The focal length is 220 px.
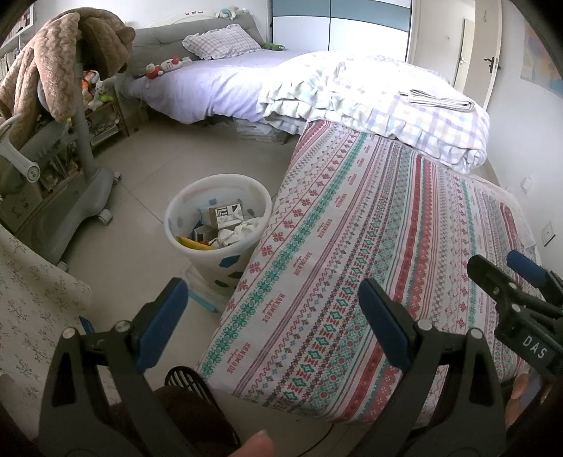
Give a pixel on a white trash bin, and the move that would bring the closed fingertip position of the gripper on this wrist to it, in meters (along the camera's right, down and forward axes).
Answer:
[225,268], offset (-0.077, 0.042, 0.208)

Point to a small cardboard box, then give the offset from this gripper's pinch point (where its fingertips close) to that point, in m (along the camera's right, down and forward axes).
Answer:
[222, 214], offset (-0.080, -0.045, 0.204)

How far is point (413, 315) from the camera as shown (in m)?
0.215

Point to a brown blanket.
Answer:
(52,70)

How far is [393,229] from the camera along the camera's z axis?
30.8cm

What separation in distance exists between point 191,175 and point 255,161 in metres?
0.298

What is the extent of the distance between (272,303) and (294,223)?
12.7 cm

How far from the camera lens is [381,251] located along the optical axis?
0.926ft

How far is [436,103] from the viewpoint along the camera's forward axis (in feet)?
1.167

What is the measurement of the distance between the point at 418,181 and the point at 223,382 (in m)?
0.501

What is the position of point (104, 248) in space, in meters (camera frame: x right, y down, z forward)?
(-0.642, 0.105, 0.638)

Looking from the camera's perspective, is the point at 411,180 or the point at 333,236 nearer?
the point at 333,236

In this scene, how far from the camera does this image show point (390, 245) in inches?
11.39

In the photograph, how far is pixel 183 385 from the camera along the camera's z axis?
35.8 centimetres

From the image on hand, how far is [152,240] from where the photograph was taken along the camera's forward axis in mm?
671

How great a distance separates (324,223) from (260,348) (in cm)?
19.7

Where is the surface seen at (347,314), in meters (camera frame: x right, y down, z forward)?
(0.088, 0.110, 0.226)

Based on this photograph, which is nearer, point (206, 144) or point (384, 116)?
point (384, 116)

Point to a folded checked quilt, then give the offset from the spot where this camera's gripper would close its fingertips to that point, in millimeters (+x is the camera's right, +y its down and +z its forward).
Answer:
(387, 95), offset (290, -355, 295)

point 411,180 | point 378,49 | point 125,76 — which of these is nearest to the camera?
point 411,180

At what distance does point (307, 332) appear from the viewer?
0.214 meters
